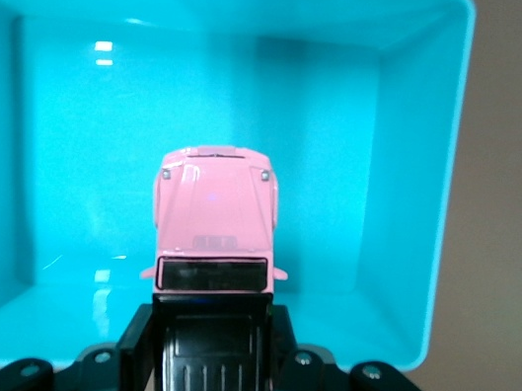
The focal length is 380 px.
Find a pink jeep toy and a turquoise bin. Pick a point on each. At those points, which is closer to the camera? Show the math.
Pink jeep toy: pixel (214, 192), depth: about 16.0 cm
Turquoise bin: pixel (76, 65), depth: about 30.3 cm
Comparison: 16.0 < 30.3
Answer: pink jeep toy
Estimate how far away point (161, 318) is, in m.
0.14
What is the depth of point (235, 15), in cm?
27.4
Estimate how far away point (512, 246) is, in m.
0.36
